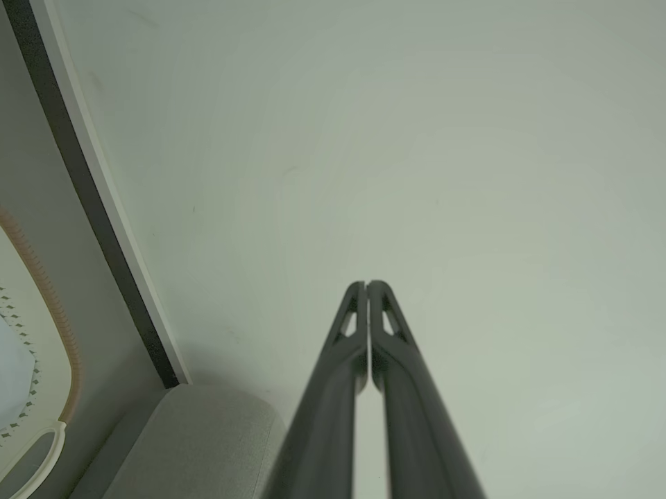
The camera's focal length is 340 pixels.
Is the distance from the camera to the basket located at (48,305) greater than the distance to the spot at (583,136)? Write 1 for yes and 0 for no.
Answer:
0
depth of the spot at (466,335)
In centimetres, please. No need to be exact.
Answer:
70
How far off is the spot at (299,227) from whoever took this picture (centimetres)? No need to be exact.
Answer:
61
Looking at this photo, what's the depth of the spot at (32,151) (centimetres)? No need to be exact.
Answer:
54
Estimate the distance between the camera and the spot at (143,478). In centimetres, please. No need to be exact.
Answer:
54
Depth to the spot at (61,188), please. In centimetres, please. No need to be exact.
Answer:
59
